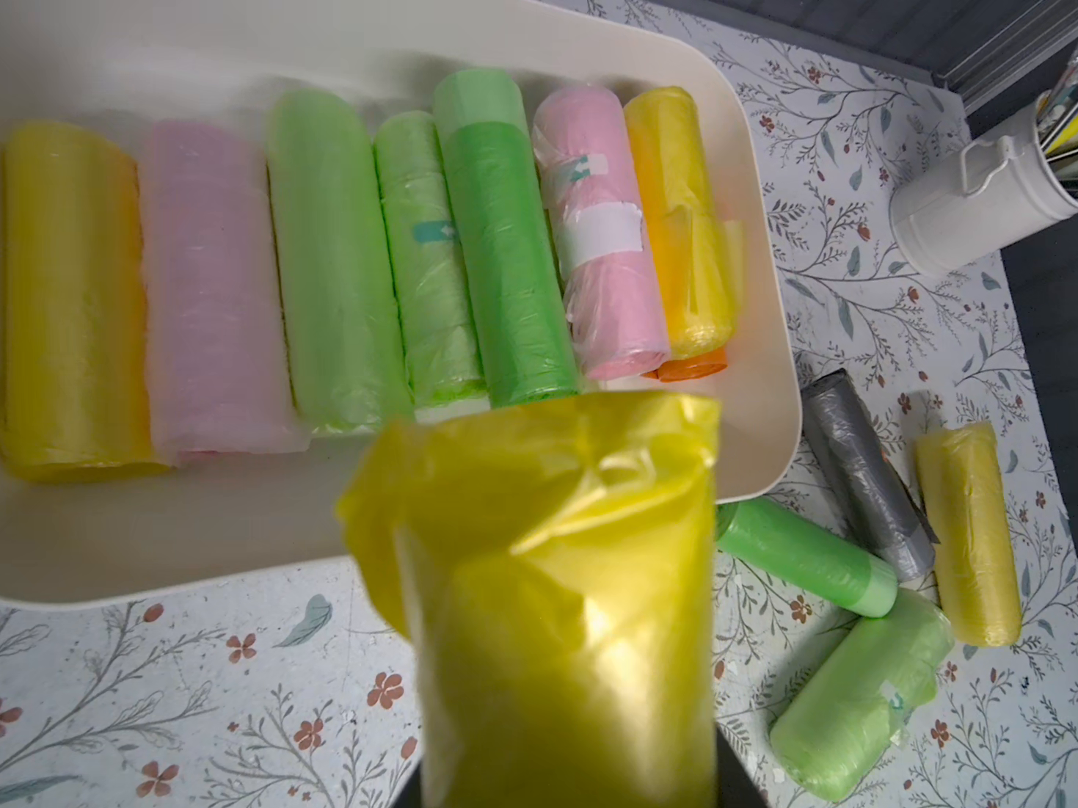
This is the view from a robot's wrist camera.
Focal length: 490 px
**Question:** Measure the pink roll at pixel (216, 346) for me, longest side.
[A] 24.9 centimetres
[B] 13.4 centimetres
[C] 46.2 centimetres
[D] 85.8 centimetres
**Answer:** [B] 13.4 centimetres

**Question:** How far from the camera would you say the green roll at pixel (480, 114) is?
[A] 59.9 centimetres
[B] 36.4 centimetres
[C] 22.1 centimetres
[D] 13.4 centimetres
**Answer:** [C] 22.1 centimetres

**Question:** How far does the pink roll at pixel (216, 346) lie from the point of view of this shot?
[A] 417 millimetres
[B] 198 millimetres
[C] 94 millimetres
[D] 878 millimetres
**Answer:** [B] 198 millimetres

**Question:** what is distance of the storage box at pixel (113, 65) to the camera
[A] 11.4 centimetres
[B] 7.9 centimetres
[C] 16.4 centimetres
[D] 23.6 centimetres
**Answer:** [D] 23.6 centimetres

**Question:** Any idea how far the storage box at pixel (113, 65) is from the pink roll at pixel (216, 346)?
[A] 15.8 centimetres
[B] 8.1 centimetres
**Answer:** [A] 15.8 centimetres

